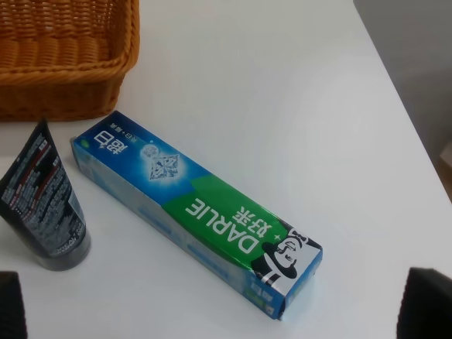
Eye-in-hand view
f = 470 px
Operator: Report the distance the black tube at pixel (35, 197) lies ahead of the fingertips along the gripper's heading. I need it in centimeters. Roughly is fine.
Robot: Roughly 20cm ahead of the tips.
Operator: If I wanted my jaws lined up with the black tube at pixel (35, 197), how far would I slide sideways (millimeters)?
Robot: 115mm to the left to line up with the black tube at pixel (35, 197).
